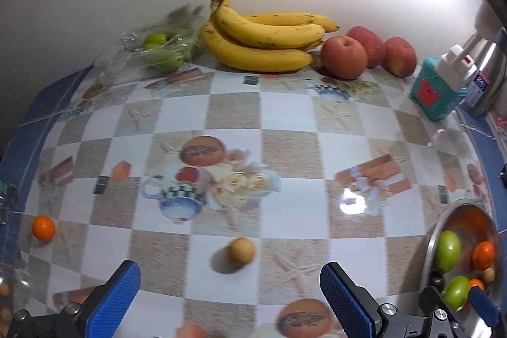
Which one is more in the foreground, the orange @ (43,227) or the tan fruit @ (241,250)? Tell me briefly.
the tan fruit
Measure the orange @ (43,227) to the tan fruit @ (241,250), straight line. (Unit: millimeters) Tell me briefly.
Roughly 247 mm in a straight line.
How wide must the gripper open to fit around the tan fruit @ (241,250), in millimeters? Tell me briefly.
Somewhere near 26 mm.
What's the z-distance of the checked cloth @ (295,176) from the camera, in millimeters? Tell me briefly.
The camera is 214 mm from the checked cloth @ (295,176).
